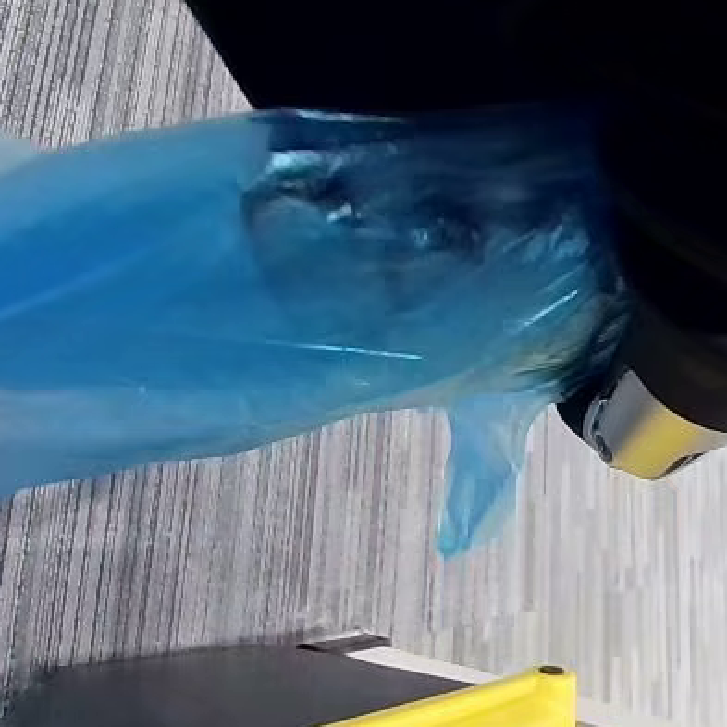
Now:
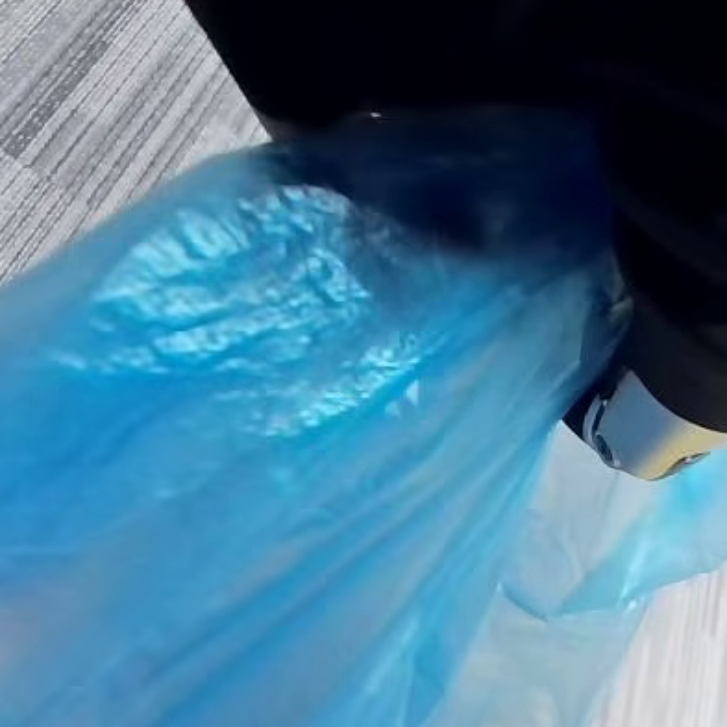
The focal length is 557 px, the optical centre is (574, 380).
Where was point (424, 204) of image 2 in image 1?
moved
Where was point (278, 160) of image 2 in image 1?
moved
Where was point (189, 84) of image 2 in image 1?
out of view
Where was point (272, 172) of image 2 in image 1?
moved
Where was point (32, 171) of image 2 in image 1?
out of view
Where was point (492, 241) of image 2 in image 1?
moved
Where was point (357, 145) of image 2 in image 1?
moved
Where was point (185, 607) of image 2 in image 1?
out of view
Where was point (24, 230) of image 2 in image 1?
out of view
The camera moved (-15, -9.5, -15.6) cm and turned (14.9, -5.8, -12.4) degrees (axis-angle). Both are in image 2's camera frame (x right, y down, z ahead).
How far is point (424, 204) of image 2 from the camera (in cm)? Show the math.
In image 1: it moved, so can't triangulate
Depth ≈ 8.7 cm
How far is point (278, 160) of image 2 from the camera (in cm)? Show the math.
In image 1: it moved, so can't triangulate
Depth ≈ 8.5 cm
